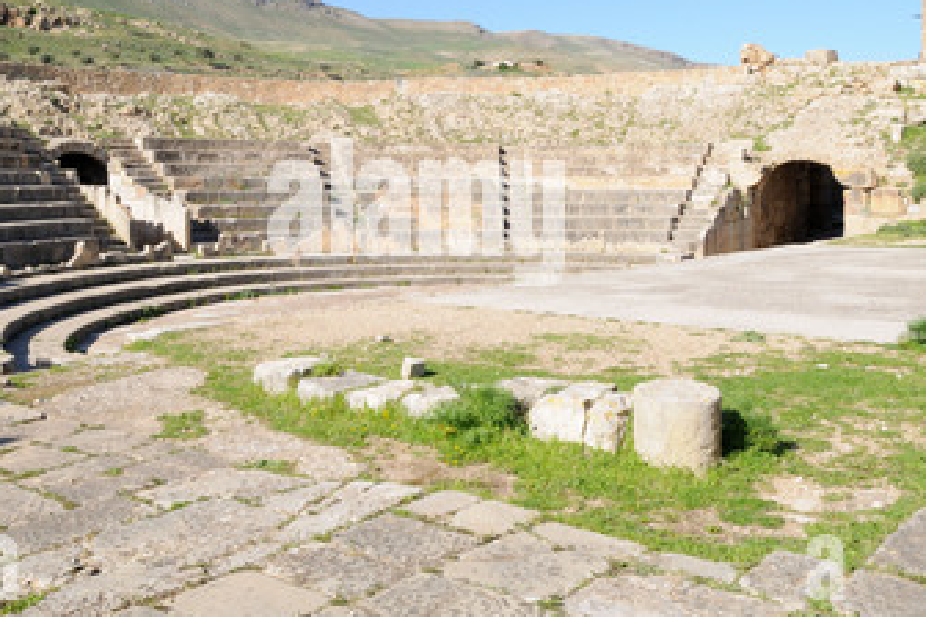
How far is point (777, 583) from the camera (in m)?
3.670
